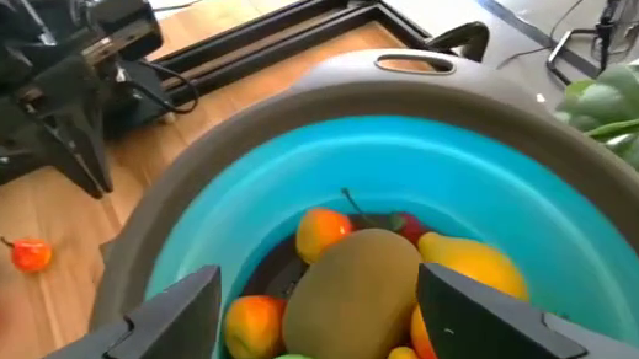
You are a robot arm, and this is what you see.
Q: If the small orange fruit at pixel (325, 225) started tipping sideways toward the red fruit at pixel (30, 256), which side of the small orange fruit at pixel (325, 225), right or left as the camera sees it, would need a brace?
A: Left
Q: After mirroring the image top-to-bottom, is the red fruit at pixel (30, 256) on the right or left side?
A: Left
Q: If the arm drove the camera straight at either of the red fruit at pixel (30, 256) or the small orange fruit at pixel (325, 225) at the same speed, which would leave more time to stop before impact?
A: The red fruit
